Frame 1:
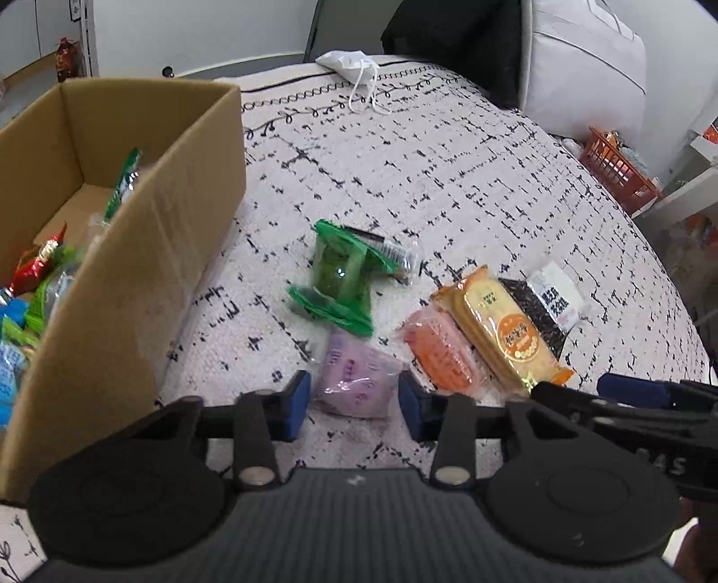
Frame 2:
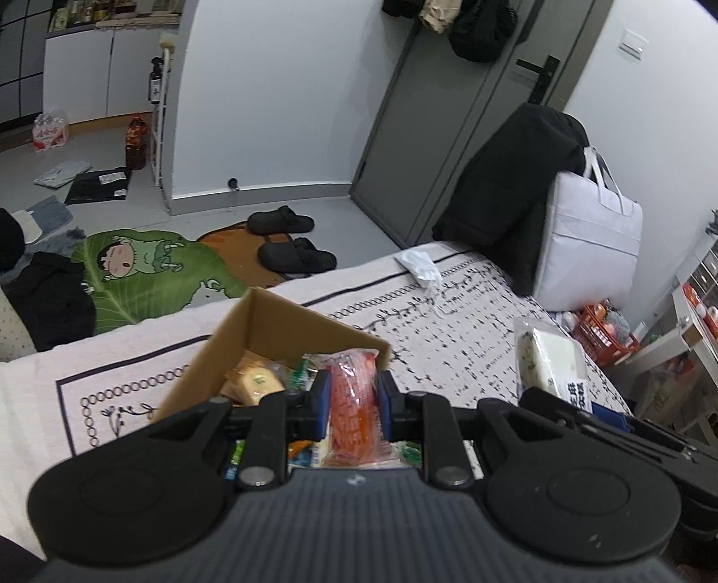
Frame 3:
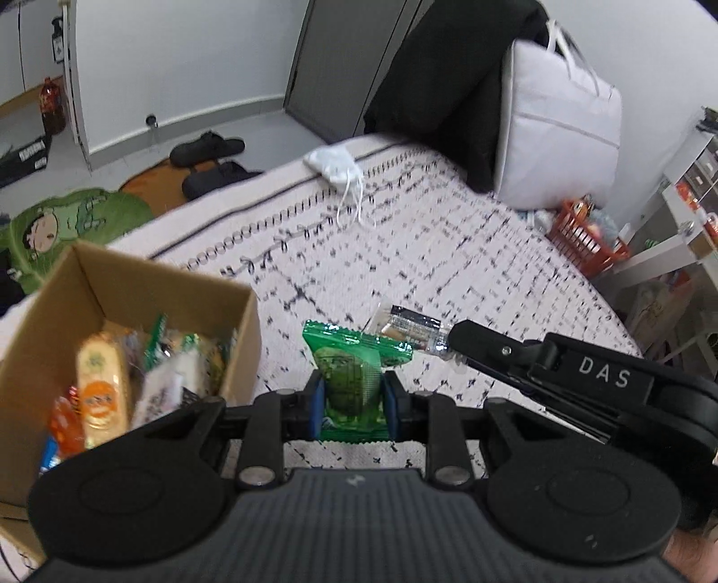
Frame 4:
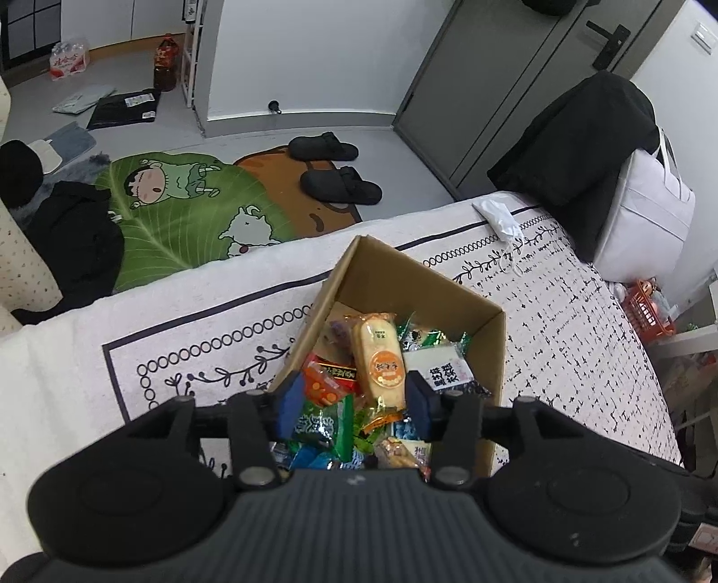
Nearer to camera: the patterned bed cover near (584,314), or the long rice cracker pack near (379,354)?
long rice cracker pack
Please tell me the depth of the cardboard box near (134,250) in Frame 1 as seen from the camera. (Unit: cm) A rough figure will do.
9
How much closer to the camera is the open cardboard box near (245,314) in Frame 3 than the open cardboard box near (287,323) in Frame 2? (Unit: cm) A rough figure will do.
15
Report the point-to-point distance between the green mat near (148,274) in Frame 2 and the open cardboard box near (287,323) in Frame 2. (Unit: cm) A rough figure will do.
85
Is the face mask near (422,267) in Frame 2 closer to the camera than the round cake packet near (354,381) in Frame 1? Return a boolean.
false
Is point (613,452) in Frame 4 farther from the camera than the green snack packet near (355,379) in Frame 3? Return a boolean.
false
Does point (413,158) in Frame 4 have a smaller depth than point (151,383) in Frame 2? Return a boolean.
false
